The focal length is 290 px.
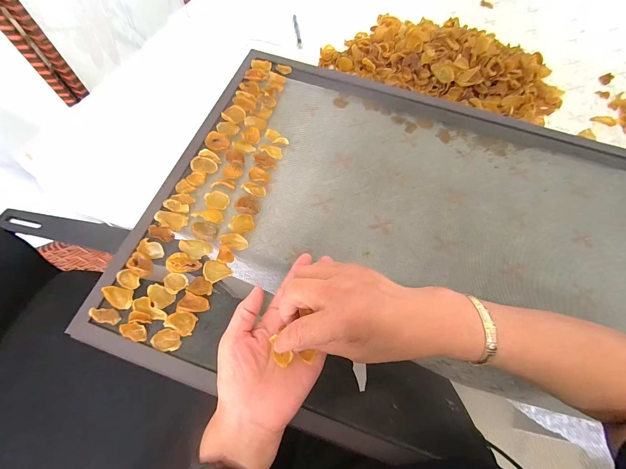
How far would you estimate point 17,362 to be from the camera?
60.6cm

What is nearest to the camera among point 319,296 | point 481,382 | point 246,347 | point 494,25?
point 319,296

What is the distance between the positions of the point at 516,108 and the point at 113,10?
817 mm

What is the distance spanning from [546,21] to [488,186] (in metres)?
0.504

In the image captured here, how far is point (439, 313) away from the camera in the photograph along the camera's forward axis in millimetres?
232

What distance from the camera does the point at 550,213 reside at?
0.397 m

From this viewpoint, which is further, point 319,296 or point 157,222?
point 157,222

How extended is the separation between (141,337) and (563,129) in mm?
688

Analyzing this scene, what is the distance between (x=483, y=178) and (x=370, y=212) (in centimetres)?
18.7

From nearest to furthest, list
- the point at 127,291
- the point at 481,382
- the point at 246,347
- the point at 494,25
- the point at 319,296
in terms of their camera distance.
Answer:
the point at 319,296 < the point at 246,347 < the point at 127,291 < the point at 481,382 < the point at 494,25

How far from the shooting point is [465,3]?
63.8 centimetres

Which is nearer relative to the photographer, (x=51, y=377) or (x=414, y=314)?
(x=414, y=314)

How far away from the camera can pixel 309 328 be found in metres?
0.215

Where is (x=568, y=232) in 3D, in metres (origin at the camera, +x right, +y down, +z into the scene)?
(0.344, -0.003, 0.381)

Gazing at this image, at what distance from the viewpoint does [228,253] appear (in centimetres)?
35.8

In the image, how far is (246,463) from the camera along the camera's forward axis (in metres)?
0.232

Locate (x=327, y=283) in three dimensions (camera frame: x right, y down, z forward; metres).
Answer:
(0.011, 0.038, 0.225)

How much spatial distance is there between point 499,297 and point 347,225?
0.680ft

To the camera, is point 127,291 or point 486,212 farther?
point 486,212

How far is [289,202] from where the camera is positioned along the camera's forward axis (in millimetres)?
401

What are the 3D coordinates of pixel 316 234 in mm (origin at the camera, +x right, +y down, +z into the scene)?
(4, 0, 383)

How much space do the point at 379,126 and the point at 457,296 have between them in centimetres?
32.4

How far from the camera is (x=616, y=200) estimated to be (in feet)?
1.372
